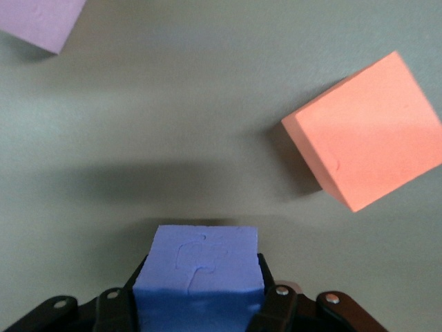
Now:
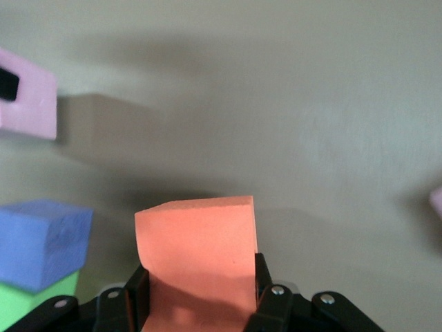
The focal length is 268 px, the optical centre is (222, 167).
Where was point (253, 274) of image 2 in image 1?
moved
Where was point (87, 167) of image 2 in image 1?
[210, 221]
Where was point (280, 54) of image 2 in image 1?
out of view
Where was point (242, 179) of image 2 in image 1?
[425, 180]
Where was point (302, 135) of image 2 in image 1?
out of view
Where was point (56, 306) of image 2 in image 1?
on the gripper
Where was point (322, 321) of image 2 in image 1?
on the gripper
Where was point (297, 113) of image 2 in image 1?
out of view
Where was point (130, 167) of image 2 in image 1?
[270, 204]
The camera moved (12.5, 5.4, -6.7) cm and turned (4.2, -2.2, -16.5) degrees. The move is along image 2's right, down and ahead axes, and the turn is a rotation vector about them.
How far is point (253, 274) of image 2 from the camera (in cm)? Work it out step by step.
In image 1: it moved, so can't triangulate
Estimated depth ≈ 12.4 cm
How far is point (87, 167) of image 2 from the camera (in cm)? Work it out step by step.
In image 1: (210, 221)
Lens distortion: small
Corrected for the turn = (210, 221) rotated by (-4.2, 2.2, 16.5) degrees = (202, 237)
Shift in x = 202 − 87 = 115 px
Pixels from centre = 202 − 222 = -20 px
Depth = (focal length × move right − pixels from centre × move ahead) / shift = (268 × 12.5 − (-20) × (-6.7)) / 115 = (3350 − 134) / 115 = 3216 / 115 = 28.0 cm
